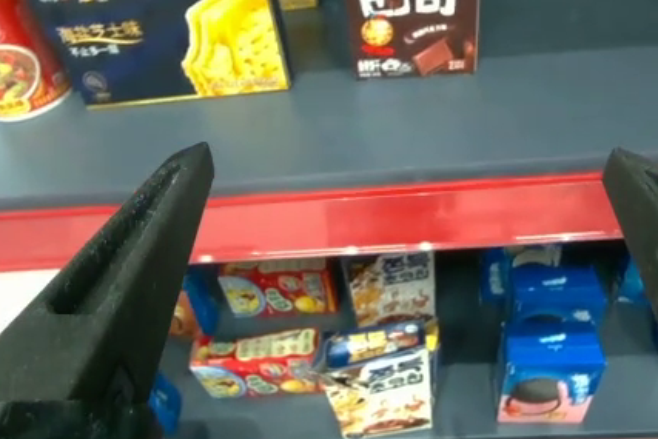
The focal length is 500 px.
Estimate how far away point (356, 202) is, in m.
0.294
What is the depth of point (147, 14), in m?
0.330
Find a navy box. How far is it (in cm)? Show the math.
Position in the image: (157, 13)
Endpoints: (45, 33), (278, 9)
Size in the image = sqrt((278 - 45)^2 + (33 - 9)^2) = 234 px
Real size: about 16.3 cm
Depth = focal length * real size / size in the image = 500 * 16.3 / 234 = 34.8 cm
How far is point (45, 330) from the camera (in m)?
0.073
